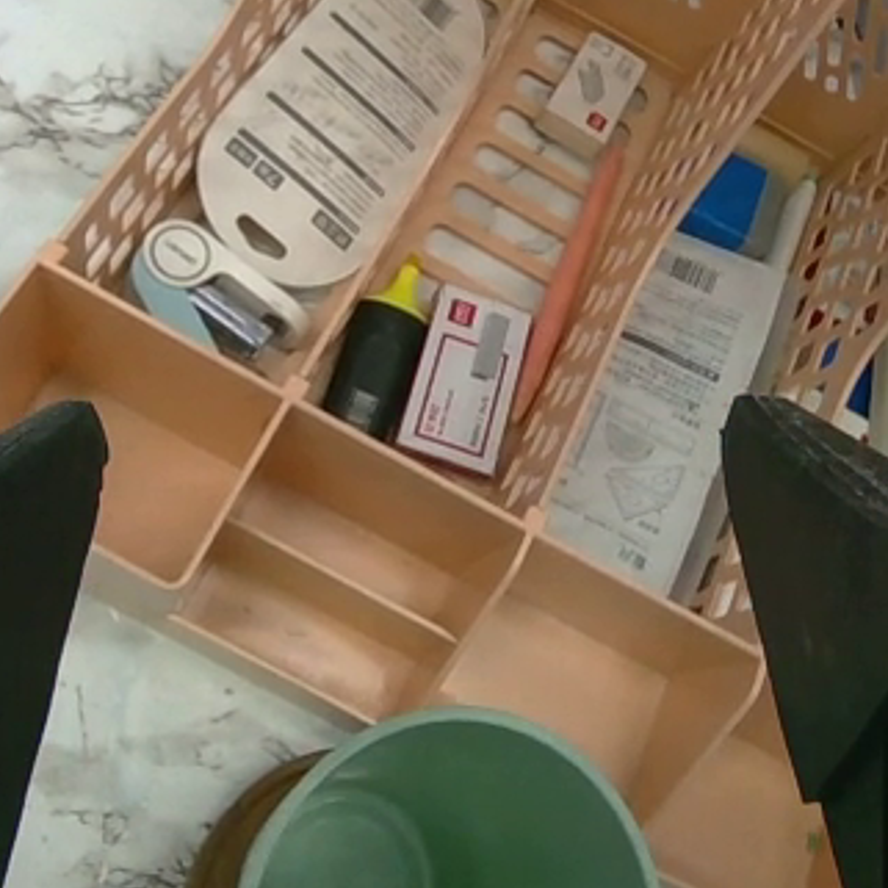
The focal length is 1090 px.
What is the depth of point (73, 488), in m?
0.14
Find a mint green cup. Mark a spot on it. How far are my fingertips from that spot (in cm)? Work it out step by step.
Where the fingertips would meet: at (411, 418), depth ~ 14.9 cm
Mint green cup: at (452, 825), depth ~ 30.1 cm
Ahead = object depth - fingertip depth = 30.1 - 14.9 = 15.2 cm
Right of the fingertips ~ 0.4 cm
Down from the fingertips ~ 13.2 cm
Straight-line distance = sqrt(ahead**2 + right**2 + down**2) = sqrt(15.2**2 + 0.4**2 + 13.2**2) = 20.1 cm
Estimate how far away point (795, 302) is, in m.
0.45
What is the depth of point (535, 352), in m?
0.42
